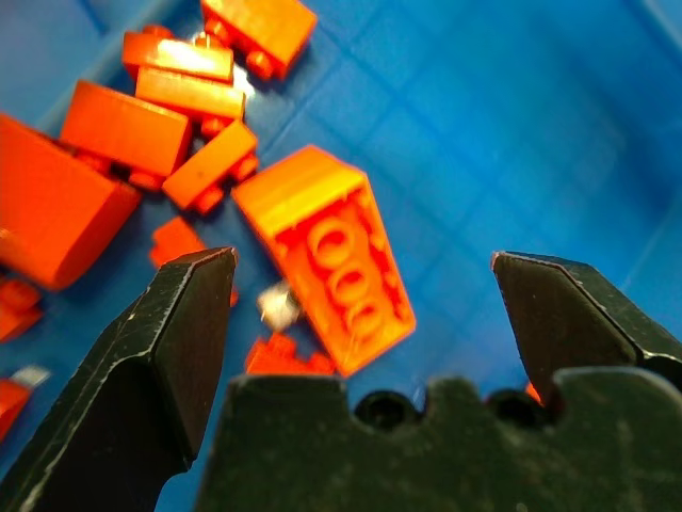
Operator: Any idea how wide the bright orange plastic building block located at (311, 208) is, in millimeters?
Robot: 33 mm
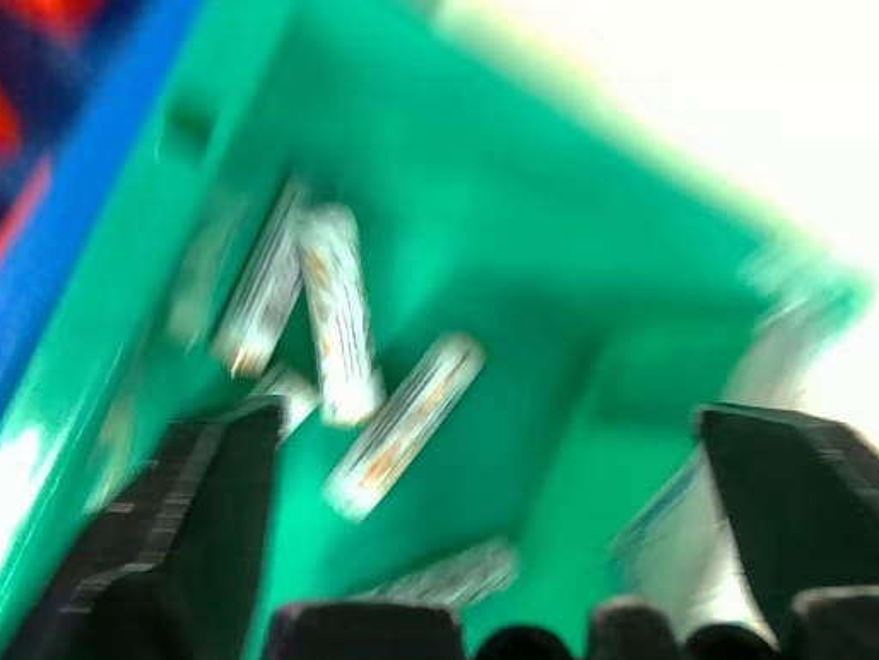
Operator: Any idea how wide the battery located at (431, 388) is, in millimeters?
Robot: 17 mm
